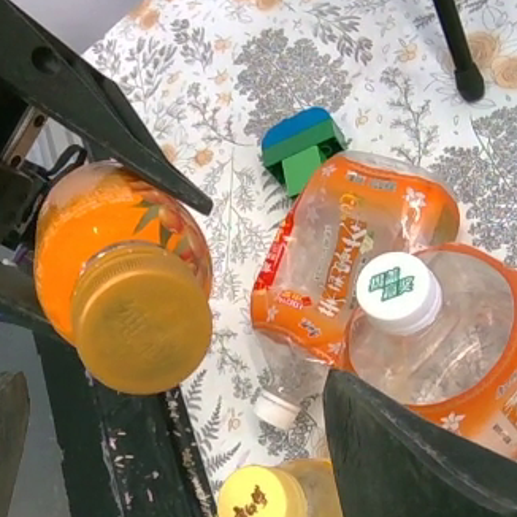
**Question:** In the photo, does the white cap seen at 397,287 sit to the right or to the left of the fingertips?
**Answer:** right

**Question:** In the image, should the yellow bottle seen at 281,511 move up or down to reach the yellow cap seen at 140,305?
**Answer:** up

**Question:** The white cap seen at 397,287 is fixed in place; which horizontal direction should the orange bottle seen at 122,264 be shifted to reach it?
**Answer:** right

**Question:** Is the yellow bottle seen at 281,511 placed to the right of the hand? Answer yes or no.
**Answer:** yes

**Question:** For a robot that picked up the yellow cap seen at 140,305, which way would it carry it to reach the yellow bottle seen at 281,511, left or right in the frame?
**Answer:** right

